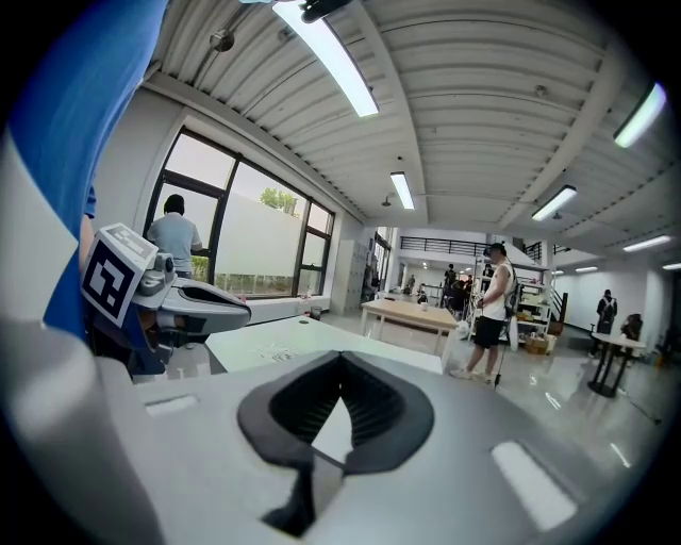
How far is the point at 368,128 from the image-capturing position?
62.53 inches

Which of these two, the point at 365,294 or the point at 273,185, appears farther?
the point at 365,294

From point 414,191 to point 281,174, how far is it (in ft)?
8.247

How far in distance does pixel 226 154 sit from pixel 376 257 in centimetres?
425.1

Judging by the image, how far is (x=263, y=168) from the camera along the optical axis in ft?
7.237

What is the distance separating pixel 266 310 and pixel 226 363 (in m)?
2.297

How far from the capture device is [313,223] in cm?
352.4

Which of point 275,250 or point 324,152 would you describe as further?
point 275,250

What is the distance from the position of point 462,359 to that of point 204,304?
315.3cm

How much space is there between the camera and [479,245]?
398.5cm

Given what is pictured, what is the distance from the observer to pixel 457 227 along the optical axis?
3545 millimetres

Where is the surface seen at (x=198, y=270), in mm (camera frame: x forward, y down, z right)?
(1743, -1, -1930)

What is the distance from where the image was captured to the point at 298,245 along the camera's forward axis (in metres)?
3.222

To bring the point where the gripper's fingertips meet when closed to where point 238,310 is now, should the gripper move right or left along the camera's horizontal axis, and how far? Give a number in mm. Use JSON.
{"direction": "left", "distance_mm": 123}

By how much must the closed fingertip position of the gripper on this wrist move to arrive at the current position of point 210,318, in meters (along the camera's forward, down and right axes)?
(0.040, 0.001, -0.140)

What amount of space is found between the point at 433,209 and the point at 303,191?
9.700ft

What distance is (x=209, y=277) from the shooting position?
1.817 m

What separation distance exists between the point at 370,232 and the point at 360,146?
9.810 ft

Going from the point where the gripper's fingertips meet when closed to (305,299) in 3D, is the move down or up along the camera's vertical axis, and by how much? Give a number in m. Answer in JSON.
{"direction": "down", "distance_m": 0.516}

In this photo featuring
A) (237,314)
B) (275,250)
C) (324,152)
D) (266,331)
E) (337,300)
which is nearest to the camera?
(237,314)

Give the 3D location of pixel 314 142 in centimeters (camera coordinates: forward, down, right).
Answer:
(195.4, -187.9, -39.5)

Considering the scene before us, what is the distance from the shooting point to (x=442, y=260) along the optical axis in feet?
14.908

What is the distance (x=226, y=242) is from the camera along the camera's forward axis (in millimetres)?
2002

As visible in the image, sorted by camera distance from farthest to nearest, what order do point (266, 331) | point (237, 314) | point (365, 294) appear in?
point (365, 294) → point (266, 331) → point (237, 314)

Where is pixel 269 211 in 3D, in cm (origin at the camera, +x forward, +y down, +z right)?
(253.0, -102.6, -123.3)

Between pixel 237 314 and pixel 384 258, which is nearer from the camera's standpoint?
pixel 237 314

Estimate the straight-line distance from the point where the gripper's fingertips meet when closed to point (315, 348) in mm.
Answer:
571
